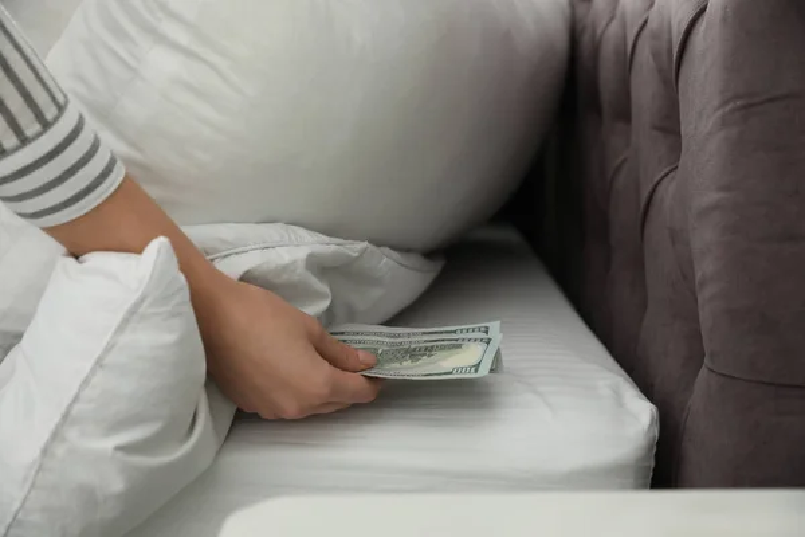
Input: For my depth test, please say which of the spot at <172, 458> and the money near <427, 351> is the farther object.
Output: money near <427, 351>
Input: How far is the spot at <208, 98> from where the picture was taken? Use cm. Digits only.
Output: 97.6
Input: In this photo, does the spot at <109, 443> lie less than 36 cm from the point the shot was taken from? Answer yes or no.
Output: no
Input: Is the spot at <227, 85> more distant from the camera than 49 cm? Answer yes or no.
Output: yes
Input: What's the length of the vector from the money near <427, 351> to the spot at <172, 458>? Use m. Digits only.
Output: 0.226
